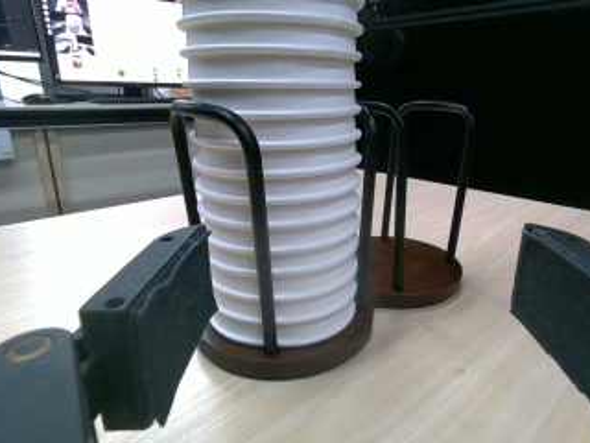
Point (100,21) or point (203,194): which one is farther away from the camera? point (100,21)
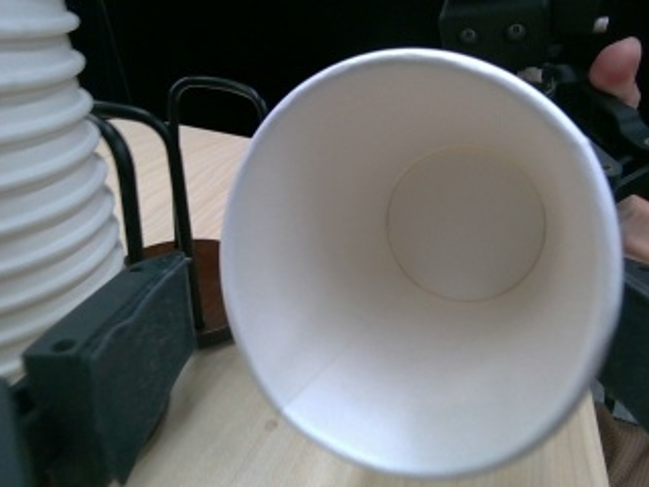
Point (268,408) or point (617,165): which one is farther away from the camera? point (268,408)
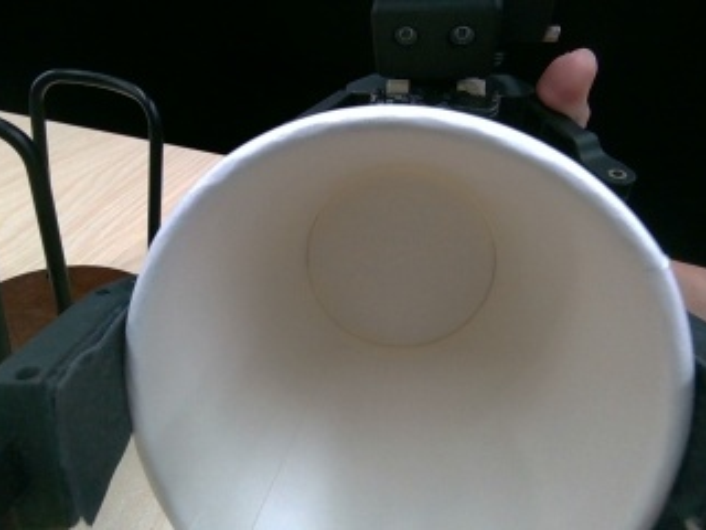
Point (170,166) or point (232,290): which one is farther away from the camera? point (170,166)
